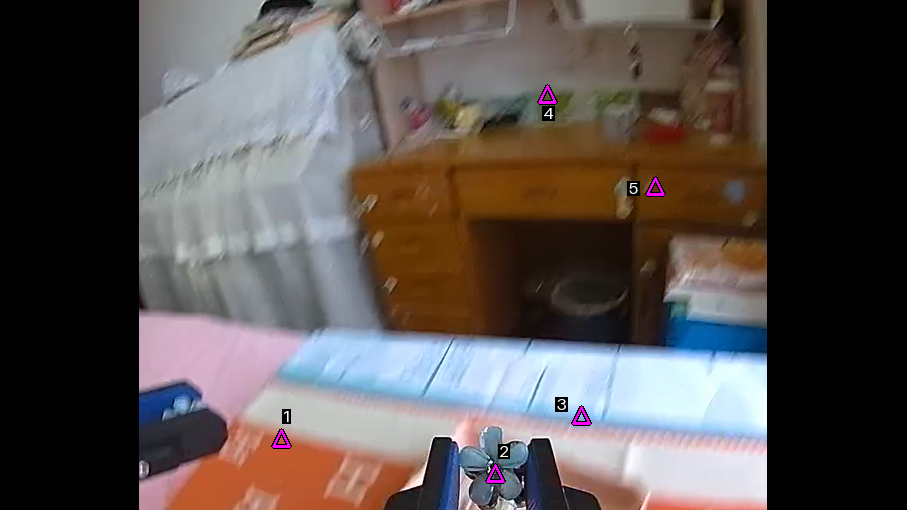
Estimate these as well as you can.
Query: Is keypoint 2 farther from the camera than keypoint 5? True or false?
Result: false
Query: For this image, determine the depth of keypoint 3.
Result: ~43.4 centimetres
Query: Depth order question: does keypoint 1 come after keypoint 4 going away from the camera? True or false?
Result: false
